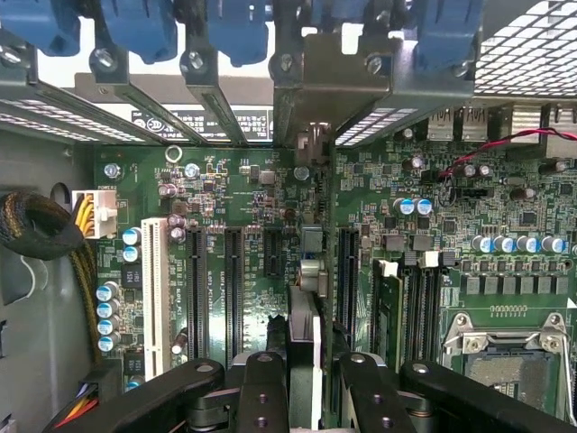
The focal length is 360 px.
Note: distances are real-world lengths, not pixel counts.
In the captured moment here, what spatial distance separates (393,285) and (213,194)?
4.09 inches

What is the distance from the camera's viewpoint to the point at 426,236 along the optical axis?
0.637 ft

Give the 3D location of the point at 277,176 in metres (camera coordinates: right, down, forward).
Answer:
(-0.006, -0.024, 0.191)

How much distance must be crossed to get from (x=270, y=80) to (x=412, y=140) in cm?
12.6

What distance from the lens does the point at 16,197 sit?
0.132 meters

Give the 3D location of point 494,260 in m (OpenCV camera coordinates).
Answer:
(0.117, 0.022, 0.200)

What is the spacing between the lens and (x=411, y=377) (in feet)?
0.313

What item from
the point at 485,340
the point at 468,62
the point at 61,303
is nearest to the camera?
the point at 468,62

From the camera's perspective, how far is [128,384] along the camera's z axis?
0.191 m

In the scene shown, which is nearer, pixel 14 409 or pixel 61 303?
pixel 14 409

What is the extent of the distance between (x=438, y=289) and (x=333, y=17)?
0.162 meters

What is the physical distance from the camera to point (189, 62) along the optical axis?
80 mm

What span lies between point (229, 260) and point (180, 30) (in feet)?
0.432

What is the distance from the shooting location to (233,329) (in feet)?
0.640

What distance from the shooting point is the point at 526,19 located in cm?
8.8

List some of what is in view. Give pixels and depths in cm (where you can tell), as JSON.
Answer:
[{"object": "blue latches", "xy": [234, 32], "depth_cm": 7.0}, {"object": "green motherboard", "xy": [225, 188], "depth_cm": 19.0}, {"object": "gpu", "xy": [306, 338]}, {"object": "processor socket", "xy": [505, 356], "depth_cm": 20.2}]

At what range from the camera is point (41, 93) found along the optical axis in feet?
0.283

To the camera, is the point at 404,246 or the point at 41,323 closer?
the point at 41,323
